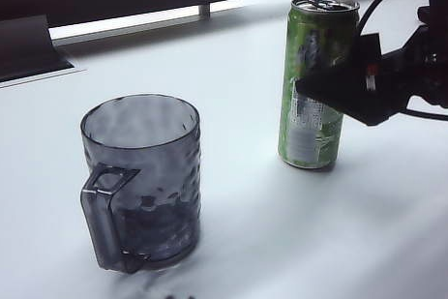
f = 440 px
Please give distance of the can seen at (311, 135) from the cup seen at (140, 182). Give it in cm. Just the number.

17.9

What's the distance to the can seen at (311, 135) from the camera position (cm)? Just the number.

38.0

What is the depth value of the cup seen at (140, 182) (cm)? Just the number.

25.6

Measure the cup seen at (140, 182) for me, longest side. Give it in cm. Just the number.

11.8

